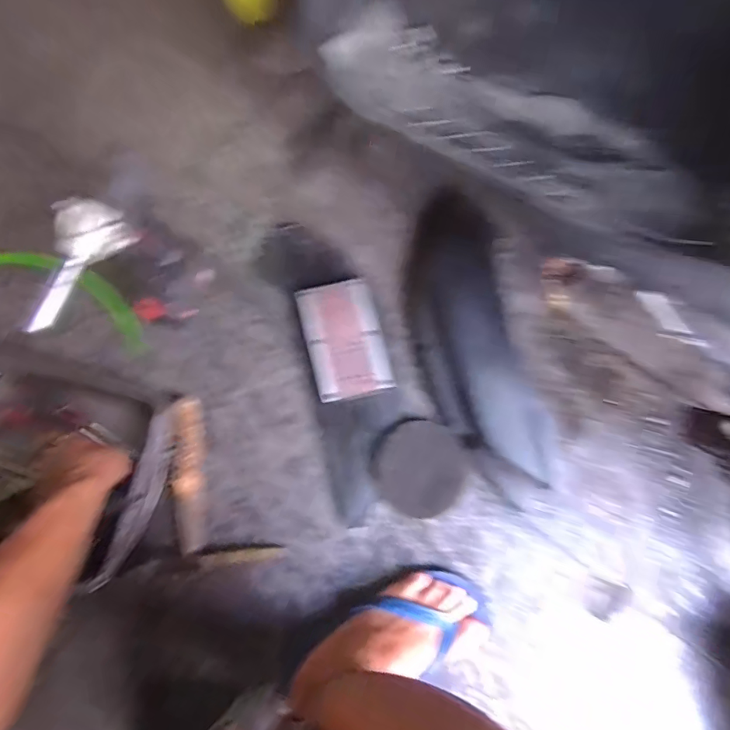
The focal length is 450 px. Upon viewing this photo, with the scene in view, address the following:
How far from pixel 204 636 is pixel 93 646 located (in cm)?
13.1

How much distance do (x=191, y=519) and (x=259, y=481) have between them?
0.096 meters

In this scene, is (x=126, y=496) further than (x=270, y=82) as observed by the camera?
No

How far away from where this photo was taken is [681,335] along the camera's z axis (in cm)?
44.0

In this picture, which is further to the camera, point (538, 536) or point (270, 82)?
point (270, 82)

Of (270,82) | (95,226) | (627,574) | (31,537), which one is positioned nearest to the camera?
(31,537)

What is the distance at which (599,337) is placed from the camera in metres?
0.701

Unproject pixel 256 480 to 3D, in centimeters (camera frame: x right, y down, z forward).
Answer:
(-14.8, 15.7, 61.6)

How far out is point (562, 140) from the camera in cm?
45.5

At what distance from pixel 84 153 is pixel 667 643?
1155mm

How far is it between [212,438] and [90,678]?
0.312 meters

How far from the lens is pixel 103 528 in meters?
0.534

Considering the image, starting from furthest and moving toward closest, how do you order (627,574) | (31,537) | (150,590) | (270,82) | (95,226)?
(270,82), (627,574), (150,590), (95,226), (31,537)

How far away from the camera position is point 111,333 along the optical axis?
673 millimetres

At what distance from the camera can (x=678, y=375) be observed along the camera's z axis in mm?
660

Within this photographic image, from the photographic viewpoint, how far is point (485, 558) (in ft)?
1.961

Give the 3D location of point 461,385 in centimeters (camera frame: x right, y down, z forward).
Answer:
(13.2, 2.8, 61.8)

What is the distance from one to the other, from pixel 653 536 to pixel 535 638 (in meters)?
0.210

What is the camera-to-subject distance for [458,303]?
0.623 meters

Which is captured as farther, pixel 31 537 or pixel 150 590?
pixel 150 590

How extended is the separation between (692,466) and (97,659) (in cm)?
80.8

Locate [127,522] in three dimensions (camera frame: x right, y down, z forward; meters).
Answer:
(-0.287, 0.190, 0.544)

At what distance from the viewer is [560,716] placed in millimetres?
582
